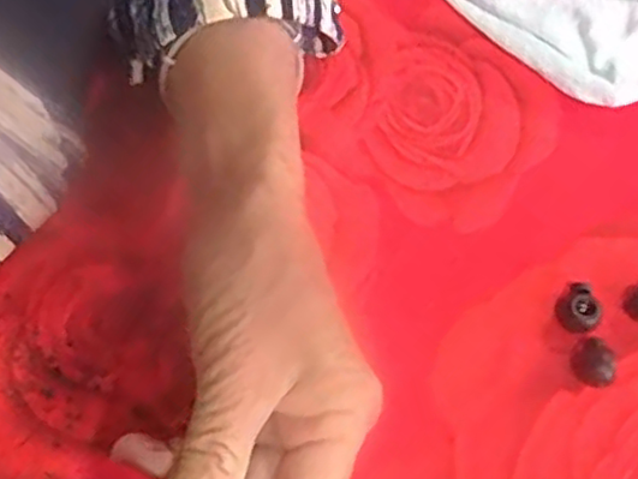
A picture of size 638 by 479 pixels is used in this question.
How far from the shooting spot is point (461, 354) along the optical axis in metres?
0.289

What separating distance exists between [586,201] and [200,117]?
0.164 m

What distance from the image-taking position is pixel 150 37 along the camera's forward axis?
0.302 meters

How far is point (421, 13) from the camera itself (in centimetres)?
36.0

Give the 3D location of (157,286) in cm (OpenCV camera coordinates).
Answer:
(-6.4, 2.0, 30.4)

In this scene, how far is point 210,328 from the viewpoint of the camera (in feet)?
0.746

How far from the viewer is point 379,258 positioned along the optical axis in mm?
308

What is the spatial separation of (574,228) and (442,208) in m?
0.056

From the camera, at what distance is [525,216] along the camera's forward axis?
315mm

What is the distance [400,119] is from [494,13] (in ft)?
0.221

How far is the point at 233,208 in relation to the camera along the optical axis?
0.802 feet

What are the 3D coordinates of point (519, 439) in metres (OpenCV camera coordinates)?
(0.077, 0.077, 0.274)

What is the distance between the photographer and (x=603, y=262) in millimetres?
303

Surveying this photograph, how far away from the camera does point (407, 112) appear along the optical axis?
33.6 centimetres

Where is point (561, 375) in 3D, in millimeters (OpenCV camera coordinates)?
(96, 54, 283)

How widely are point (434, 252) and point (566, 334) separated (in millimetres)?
63
